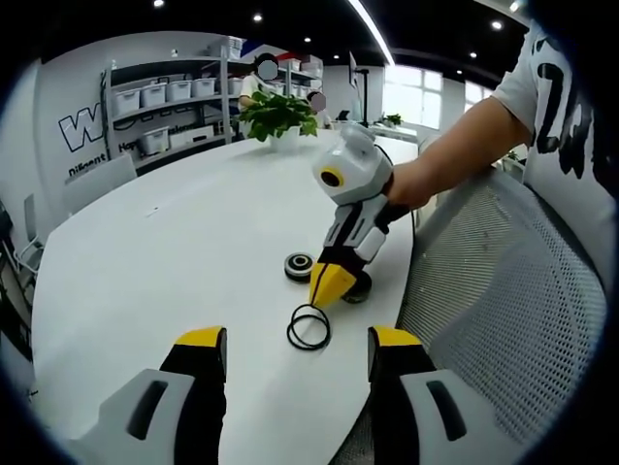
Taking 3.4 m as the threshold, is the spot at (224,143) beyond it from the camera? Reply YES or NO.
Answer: NO
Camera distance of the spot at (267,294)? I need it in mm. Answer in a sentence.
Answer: The spot at (267,294) is at a depth of 245 mm.
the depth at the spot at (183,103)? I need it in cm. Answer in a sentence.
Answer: The spot at (183,103) has a depth from the camera of 166 cm.
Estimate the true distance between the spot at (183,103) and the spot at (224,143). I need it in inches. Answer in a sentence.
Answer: The actual distance between the spot at (183,103) and the spot at (224,143) is close to 38 in.
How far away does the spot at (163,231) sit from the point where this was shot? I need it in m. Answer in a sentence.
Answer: Seen from the camera, the spot at (163,231) lies at a depth of 0.36 m.
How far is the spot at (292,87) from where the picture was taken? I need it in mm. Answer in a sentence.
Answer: The depth of the spot at (292,87) is 3273 mm.
